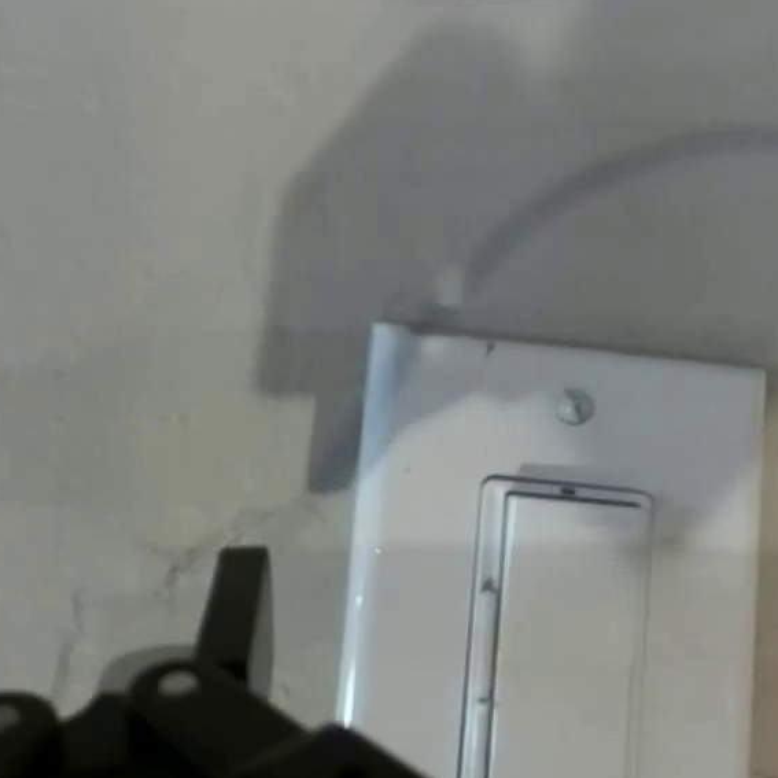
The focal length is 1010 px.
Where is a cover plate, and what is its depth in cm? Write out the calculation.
Pixel: (703, 571)
Edges: (350, 562), (758, 590)
Size in pixels = sqrt((758 - 350)^2 + (590 - 562)^2) = 409 px
Actual size: about 7.8 cm
Distance = focal length * actual size / size in pixels = 1010 * 7.8 / 409 = 19.3 cm
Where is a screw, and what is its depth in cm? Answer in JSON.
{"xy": [572, 408], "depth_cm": 19.0}
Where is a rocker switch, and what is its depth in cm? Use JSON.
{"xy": [570, 641], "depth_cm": 18.3}
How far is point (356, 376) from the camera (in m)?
0.194
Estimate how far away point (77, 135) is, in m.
0.194
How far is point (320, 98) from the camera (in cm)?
19.9
